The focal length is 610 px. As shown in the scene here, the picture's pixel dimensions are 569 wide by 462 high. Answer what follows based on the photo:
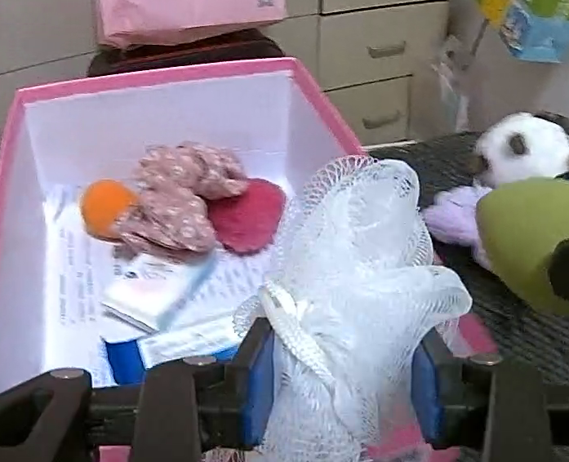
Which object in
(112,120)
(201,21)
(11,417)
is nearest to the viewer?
(11,417)

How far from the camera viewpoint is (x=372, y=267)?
0.156 meters

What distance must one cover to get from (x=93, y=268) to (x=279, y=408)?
298 mm

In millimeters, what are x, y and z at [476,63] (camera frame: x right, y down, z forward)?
(442, -387, 1326)

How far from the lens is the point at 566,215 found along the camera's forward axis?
0.533 ft

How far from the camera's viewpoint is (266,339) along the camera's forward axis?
0.468ft

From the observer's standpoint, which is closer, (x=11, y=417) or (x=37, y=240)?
(x=11, y=417)

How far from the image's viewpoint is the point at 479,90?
1.336 meters

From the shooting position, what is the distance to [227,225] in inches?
16.23

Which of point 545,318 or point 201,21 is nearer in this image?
point 545,318

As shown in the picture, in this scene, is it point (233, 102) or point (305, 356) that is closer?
point (305, 356)

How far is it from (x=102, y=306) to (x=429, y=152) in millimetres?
317

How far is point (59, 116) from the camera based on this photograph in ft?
1.336

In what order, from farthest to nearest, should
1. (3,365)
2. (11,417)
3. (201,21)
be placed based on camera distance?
(201,21) → (3,365) → (11,417)

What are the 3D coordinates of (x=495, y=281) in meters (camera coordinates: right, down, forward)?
(0.146, 0.036, 0.409)

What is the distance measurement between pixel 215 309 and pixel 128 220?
0.078m

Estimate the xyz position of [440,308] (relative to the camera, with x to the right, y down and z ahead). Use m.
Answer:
(0.040, 0.020, 0.152)

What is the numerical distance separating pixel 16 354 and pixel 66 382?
202 mm

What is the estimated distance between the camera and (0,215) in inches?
11.81

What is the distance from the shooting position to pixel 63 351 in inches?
13.74

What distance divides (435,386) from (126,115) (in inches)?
14.08

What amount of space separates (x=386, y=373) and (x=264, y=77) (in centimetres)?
32.2

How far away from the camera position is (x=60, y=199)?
44.6 cm
